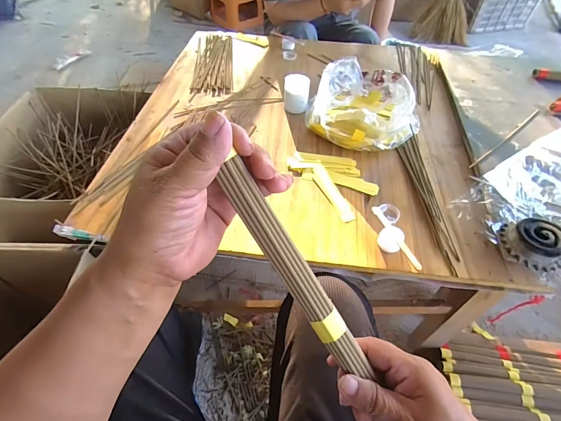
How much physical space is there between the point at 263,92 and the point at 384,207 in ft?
1.386

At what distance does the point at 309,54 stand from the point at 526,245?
0.717 meters

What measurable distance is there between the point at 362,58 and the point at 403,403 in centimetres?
91.0

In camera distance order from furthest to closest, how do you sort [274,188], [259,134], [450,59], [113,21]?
[113,21]
[450,59]
[259,134]
[274,188]

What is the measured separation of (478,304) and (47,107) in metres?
1.099

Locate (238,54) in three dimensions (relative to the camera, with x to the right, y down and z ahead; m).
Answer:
(-0.118, -0.437, 0.889)

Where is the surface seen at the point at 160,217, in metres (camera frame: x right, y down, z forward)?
(-0.066, 0.004, 0.177)

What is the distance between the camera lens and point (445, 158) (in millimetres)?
642

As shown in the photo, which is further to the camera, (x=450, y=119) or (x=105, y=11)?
(x=105, y=11)

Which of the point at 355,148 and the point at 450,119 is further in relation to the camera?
the point at 450,119

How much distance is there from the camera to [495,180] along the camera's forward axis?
557 millimetres

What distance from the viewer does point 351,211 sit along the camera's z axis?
21.63 inches

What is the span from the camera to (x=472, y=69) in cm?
84.3

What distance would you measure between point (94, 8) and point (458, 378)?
8.553ft

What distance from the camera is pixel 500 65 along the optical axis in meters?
0.857

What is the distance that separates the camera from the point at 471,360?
2.435 feet

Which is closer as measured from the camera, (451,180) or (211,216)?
(211,216)

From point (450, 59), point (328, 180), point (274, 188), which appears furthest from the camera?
point (450, 59)

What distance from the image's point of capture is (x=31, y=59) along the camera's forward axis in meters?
1.608

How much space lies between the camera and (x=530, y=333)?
854mm

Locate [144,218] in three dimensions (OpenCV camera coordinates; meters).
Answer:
(-0.076, 0.004, 0.178)

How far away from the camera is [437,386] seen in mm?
225

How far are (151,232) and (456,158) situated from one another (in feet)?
2.099
